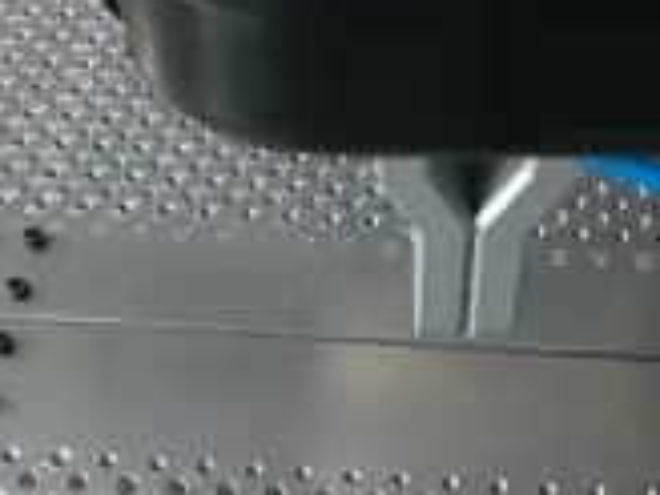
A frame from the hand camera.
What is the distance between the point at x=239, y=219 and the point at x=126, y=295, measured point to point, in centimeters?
6.7 cm
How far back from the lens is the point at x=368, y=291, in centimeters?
56.0 cm
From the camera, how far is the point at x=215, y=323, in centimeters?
54.9 cm
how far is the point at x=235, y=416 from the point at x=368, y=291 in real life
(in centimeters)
8.8 cm
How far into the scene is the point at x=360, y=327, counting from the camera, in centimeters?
54.6 cm
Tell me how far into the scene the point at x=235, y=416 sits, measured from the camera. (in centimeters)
51.8 cm
